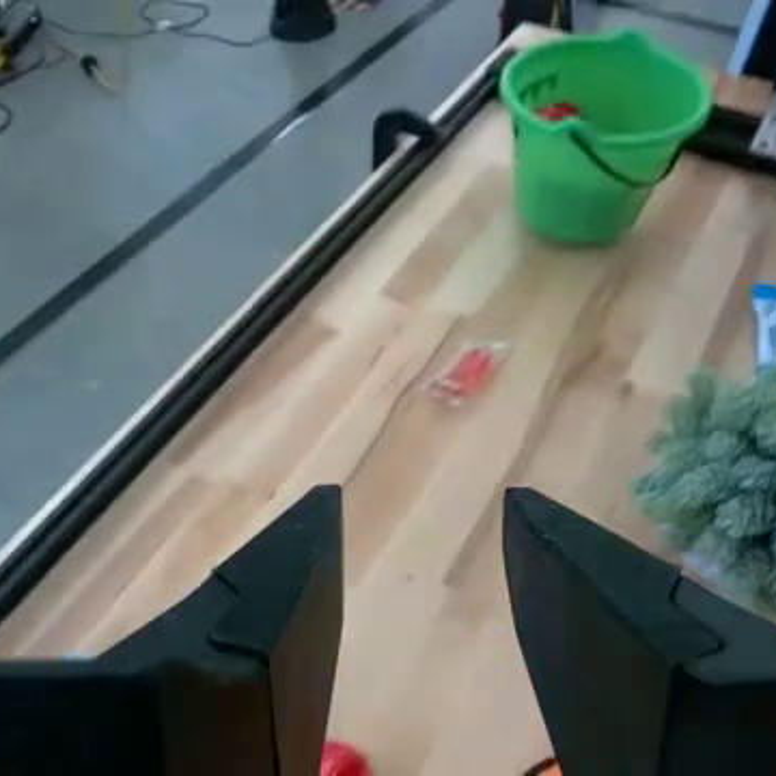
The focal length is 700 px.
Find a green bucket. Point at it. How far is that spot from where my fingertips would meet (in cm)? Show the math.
Where the fingertips would meet: at (426, 517), depth ≈ 11.0 cm
Green bucket: at (593, 160), depth ≈ 52.9 cm
Forward = object depth − fingertip depth = 52.9 − 11.0 = 41.9 cm
Right of the fingertips ≈ 16.6 cm
Down from the fingertips ≈ -19.7 cm
Distance = √(forward² + right² + down²) = √(41.9² + 16.6² + (-19.7)²) = 49.2 cm
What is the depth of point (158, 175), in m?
2.190
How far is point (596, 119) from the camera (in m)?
0.649
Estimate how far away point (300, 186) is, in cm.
211.5
